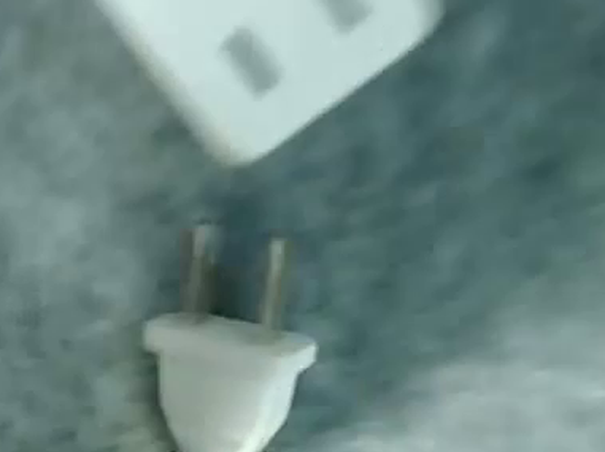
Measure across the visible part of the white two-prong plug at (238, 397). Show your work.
True span ≈ 2.1 cm
Edges: (160, 367), (287, 417)
Span in pixels = √((287 - 160)² + (417 - 367)²) = 136 px
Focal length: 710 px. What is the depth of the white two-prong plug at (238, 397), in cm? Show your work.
Distance from the camera = focal length · true span / span in pixels = 710 · 2.1 / 136 = 11.0 cm
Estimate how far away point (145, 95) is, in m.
0.100
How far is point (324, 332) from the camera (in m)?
0.113
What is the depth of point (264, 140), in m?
0.101
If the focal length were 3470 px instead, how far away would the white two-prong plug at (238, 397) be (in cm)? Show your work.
Distance from the camera = focal length · true span / span in pixels = 3470 · 2.1 / 136 = 53.6 cm
